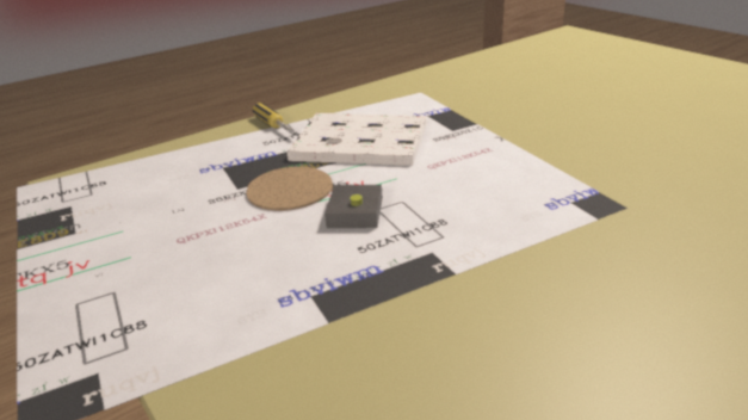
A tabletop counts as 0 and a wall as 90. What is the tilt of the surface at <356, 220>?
89°

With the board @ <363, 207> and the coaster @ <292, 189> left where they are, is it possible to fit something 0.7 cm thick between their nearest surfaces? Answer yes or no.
yes

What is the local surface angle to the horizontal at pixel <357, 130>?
0°

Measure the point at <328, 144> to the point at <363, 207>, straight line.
17.4 cm

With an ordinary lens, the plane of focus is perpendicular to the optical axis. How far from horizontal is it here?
59°

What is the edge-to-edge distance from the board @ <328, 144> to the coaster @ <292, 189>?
2.3 cm

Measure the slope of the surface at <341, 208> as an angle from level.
2°

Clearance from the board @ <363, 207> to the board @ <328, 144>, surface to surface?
8.2 cm

